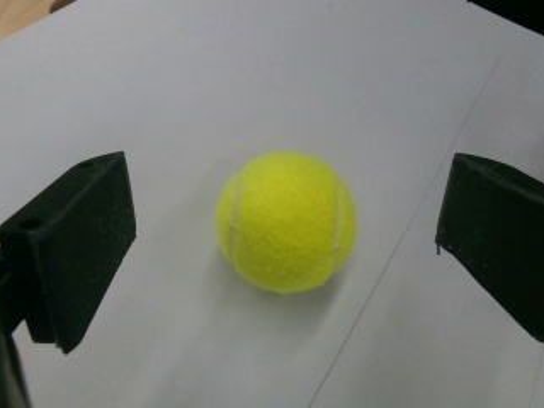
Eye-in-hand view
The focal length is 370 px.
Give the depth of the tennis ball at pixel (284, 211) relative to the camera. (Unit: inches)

5.8 inches

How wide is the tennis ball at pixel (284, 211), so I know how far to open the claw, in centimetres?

6.1 centimetres

